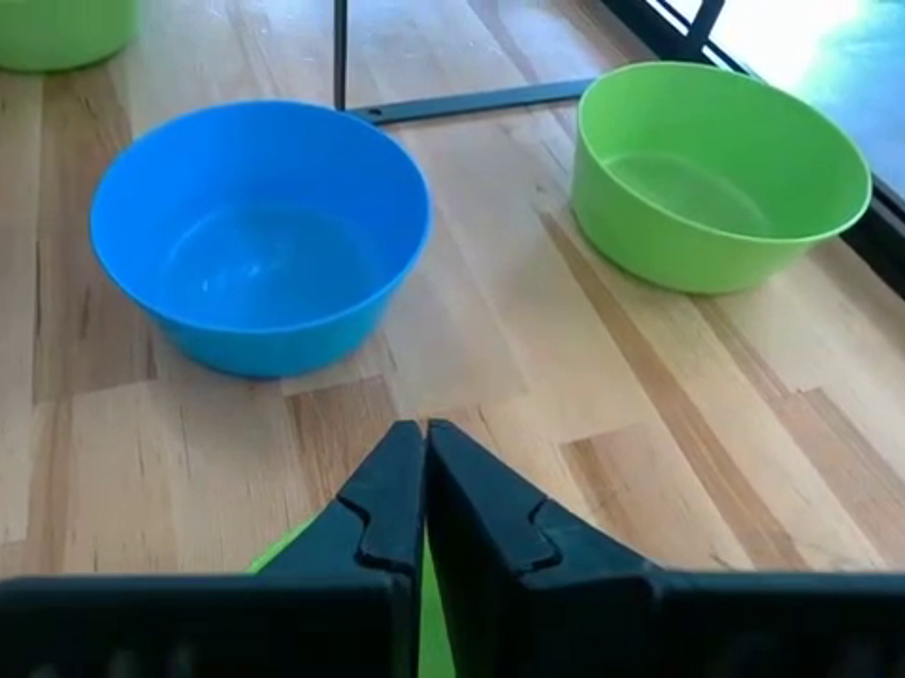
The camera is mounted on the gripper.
- Would a person facing the camera need to reach to their left to get the blue bowl located at [259, 209]? Return JSON.
- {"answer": "no"}
- If the robot kept only the left half of the image, would the green bowl located at [721, 177] still be visible? Return JSON.
- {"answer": "no"}
- Tapping the green bowl located at [721, 177] on its right edge sends it which way, away from the centre or toward the centre of the image? Return JSON.
- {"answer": "toward the centre"}
